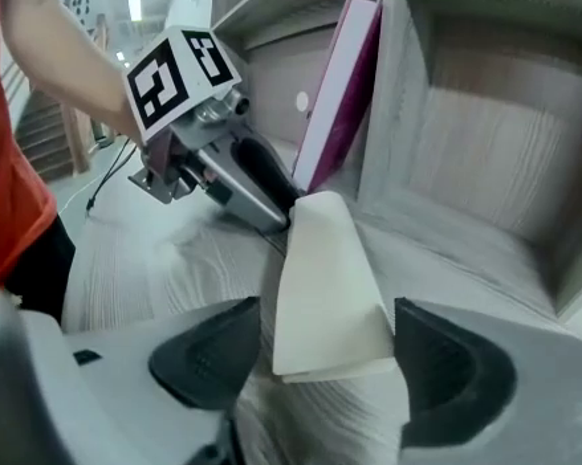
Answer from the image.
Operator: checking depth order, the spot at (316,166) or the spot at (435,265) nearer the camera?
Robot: the spot at (435,265)
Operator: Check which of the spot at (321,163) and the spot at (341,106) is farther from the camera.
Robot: the spot at (321,163)
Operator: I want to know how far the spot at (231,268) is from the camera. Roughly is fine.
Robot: ~17cm
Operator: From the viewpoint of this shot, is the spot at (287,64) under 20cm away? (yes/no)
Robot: no
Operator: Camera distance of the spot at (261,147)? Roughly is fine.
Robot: ~21cm
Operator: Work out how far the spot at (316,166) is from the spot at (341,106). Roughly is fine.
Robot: ~8cm
